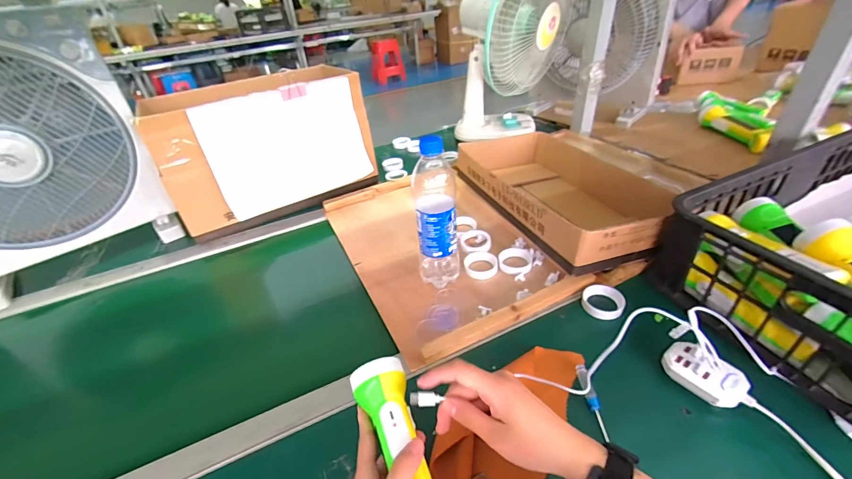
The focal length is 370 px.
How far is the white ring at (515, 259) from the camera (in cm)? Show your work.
Edges: (498, 261), (532, 261)
Actual size ~ 5.7 cm
Size in the image = 532 - 498 = 34 px
Distance from the camera = focal length * actual size / size in the image = 370 * 5.7 / 34 = 62.0 cm
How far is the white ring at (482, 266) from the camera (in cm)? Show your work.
Edges: (463, 265), (497, 265)
Actual size ~ 5.7 cm
Size in the image = 497 - 463 = 34 px
Distance from the camera = focal length * actual size / size in the image = 370 * 5.7 / 34 = 62.0 cm
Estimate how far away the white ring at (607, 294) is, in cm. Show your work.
Edges: (580, 302), (626, 302)
Actual size ~ 6.5 cm
Size in the image = 626 - 580 = 46 px
Distance from the camera = focal length * actual size / size in the image = 370 * 6.5 / 46 = 52.3 cm
